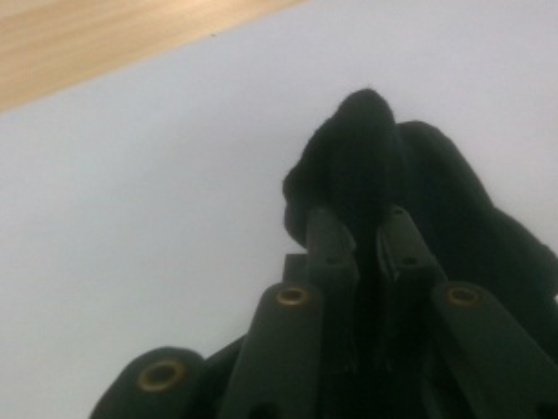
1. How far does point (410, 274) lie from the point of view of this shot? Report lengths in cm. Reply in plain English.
The camera is separated from point (410, 274) by 7.7 cm.
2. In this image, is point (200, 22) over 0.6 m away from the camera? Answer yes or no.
No.
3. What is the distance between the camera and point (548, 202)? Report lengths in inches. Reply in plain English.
The distance between the lens and point (548, 202) is 8.6 in.
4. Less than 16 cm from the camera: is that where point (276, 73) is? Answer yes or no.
No.
